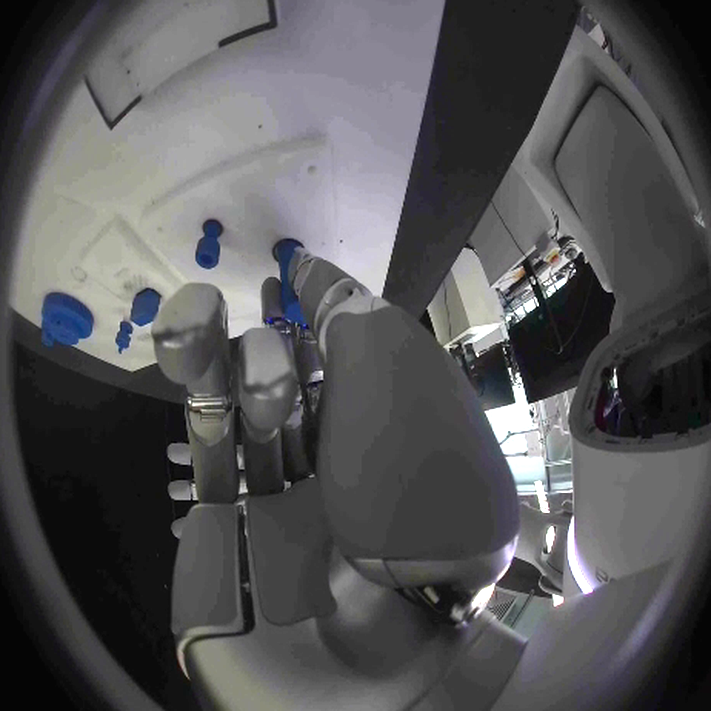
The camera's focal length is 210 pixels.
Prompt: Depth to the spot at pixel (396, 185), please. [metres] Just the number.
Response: 0.11

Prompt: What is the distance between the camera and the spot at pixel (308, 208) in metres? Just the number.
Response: 0.11

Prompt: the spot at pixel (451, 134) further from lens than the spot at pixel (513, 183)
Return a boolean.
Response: false

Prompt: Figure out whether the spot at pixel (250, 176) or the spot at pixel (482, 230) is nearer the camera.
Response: spot at pixel (250, 176)

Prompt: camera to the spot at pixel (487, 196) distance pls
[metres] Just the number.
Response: 0.13

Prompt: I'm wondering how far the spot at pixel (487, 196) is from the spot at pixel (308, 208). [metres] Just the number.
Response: 0.14

